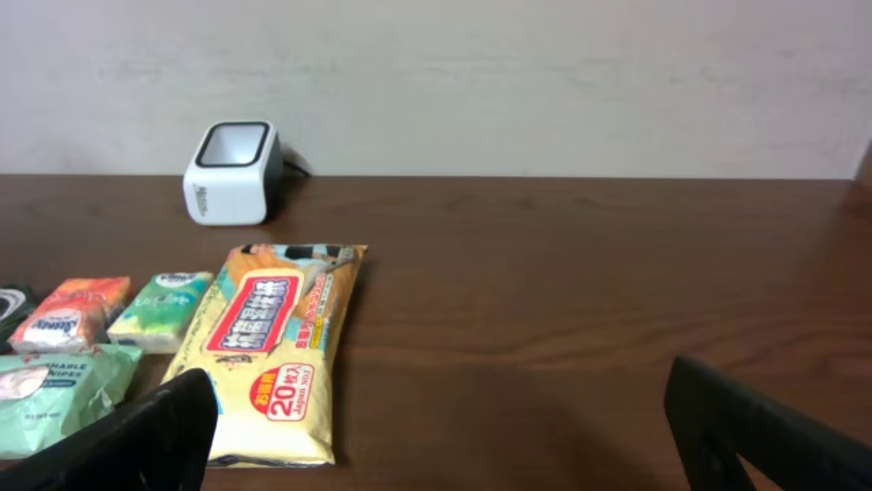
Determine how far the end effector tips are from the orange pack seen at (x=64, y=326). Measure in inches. 13.5 in.
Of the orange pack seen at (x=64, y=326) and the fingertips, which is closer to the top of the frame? The orange pack seen at (x=64, y=326).
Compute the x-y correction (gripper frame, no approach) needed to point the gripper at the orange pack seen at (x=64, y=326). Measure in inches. Left by 10.4 in; down by 4.5 in.
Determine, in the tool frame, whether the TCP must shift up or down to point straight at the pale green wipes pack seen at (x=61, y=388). Down.
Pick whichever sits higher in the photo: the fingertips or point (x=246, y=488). The fingertips.
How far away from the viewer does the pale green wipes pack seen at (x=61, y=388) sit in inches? 10.1 in.
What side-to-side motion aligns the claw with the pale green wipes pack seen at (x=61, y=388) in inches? Left by 8.6 in.
